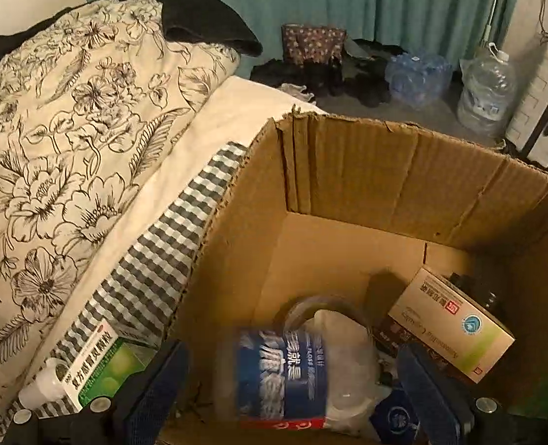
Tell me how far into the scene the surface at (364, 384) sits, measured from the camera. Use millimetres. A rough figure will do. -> The surface at (364, 384) has a depth from the camera of 203mm.
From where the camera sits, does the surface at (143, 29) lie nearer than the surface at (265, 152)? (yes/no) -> no
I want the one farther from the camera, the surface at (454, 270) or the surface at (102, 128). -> In this photo, of the surface at (454, 270) and the surface at (102, 128), the more distant one is the surface at (102, 128).
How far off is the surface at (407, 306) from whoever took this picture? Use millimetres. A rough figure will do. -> Looking through the camera, the surface at (407, 306) is about 223mm away.
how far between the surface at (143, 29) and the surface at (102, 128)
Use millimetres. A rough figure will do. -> The estimated distance from the surface at (102, 128) to the surface at (143, 29) is 205mm.
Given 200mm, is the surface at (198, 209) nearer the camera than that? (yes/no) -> no
